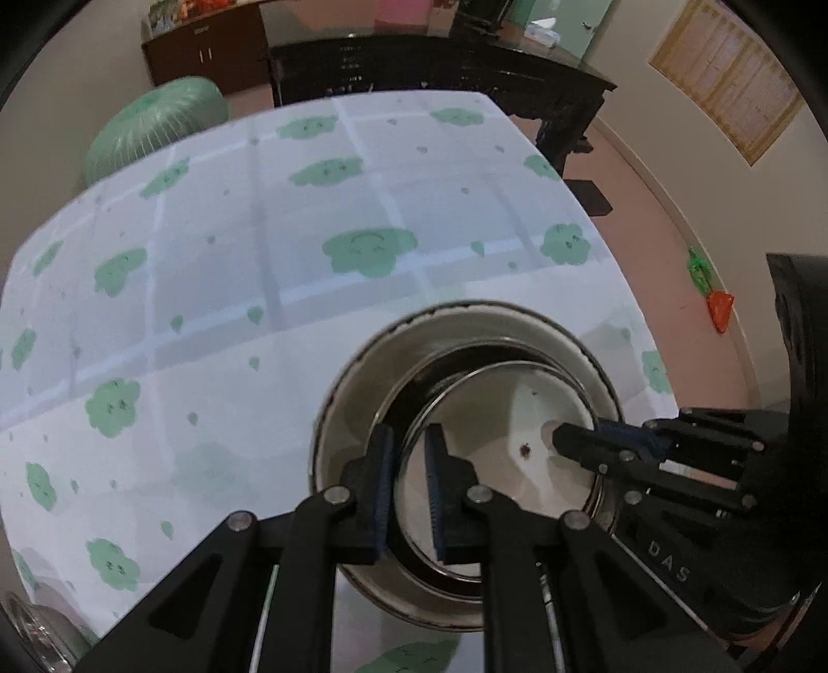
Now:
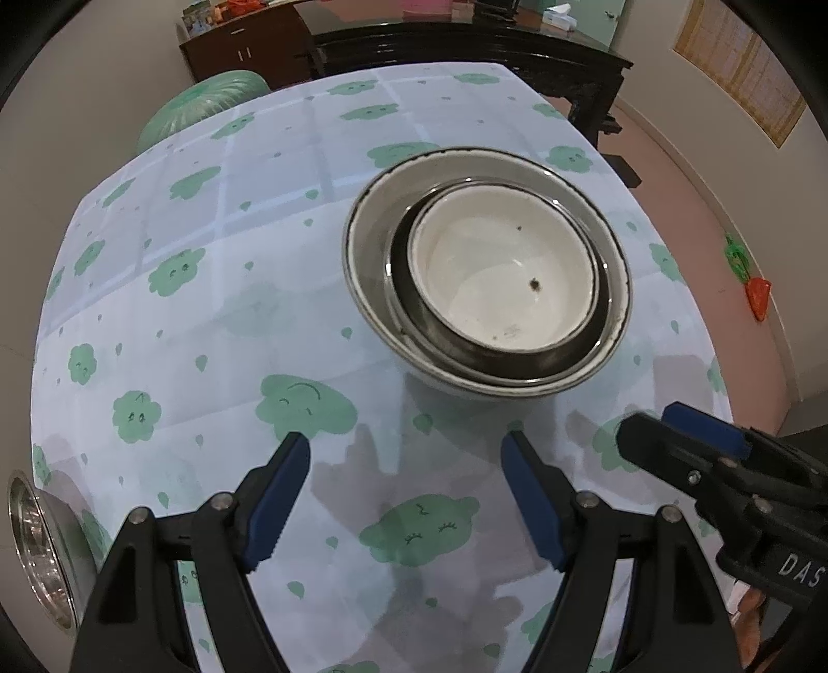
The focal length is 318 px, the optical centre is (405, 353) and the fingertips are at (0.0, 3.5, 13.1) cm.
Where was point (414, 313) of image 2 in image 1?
[400, 560]
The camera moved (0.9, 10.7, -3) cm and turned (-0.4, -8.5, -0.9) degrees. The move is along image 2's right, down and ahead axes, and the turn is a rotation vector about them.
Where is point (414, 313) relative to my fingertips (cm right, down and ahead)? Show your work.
Match in image 1: (400, 560)
Lens distortion: too large to triangulate
Estimated depth ≈ 14.4 cm
Right of the camera = (x − centre x) × depth / focal length = (414 − 405) × 14.4 / 318 = 0.4 cm
Down from the camera = (y − centre y) × depth / focal length = (313 − 353) × 14.4 / 318 = -1.8 cm
From the fingertips = (right, down, depth) − fingertips = (0.4, -1.8, 14.4) − (0.0, 3.5, 13.1) = (0.4, -5.3, 1.3) cm
Between the fingers? no
